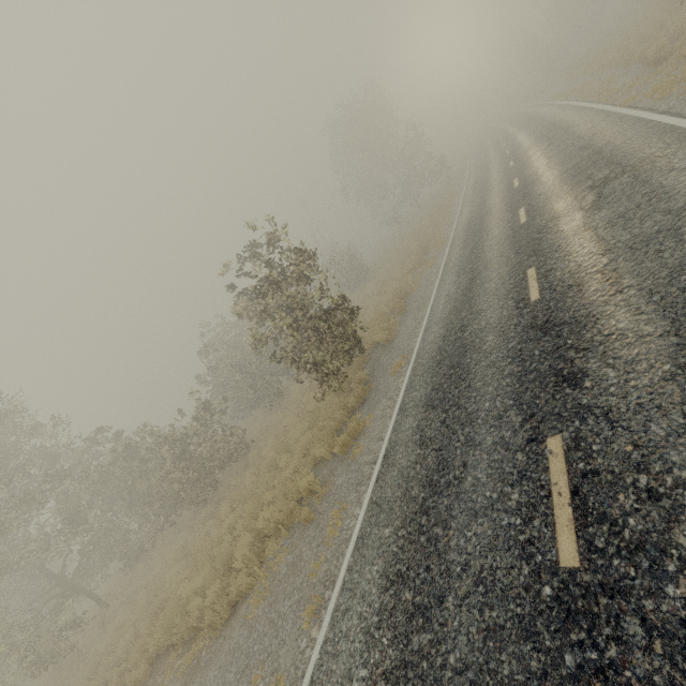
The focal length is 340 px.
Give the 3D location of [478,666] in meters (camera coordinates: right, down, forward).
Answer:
(1.22, 2.90, 3.08)

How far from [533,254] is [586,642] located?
7713 millimetres

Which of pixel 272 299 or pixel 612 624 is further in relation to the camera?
pixel 272 299

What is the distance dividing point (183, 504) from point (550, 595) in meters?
17.0

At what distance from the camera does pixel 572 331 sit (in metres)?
5.28

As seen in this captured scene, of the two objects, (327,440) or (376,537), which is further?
(327,440)

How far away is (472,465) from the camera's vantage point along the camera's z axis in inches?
193

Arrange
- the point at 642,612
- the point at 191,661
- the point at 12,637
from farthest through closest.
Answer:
the point at 12,637
the point at 191,661
the point at 642,612

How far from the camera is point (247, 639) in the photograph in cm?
650

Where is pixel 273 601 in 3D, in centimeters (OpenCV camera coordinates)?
(-135, 506, 671)

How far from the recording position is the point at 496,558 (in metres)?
3.65

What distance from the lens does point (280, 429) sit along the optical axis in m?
15.4

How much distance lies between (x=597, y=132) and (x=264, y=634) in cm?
1674

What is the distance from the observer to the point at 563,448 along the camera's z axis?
13.0 ft

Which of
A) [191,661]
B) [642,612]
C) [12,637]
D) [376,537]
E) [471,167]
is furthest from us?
[471,167]

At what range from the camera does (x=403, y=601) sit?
4184 mm

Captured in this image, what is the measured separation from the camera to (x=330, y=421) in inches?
437

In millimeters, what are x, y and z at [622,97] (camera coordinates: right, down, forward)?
(10506, -9256, 12906)

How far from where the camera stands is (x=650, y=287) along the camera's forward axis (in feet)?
15.6

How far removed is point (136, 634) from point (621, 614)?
44.6ft

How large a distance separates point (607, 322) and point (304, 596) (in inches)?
262

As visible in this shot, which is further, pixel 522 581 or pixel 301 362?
pixel 301 362

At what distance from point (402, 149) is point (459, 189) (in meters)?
9.02
